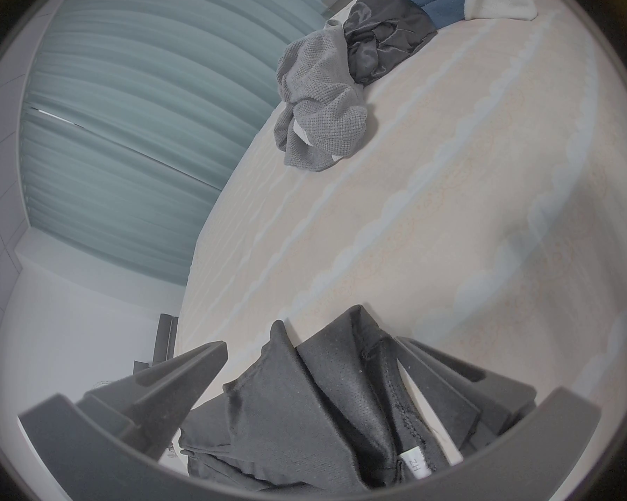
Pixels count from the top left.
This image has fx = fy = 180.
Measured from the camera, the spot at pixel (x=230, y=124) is 105 centimetres away.
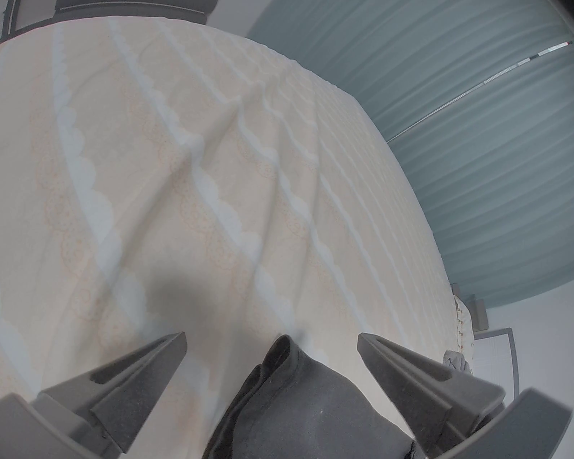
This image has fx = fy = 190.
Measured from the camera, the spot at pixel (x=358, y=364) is 16 centimetres away.
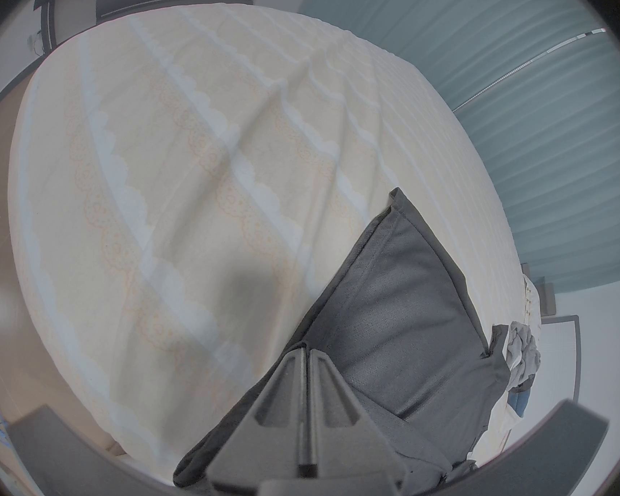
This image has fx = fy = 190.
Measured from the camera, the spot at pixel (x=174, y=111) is 10 centimetres away.
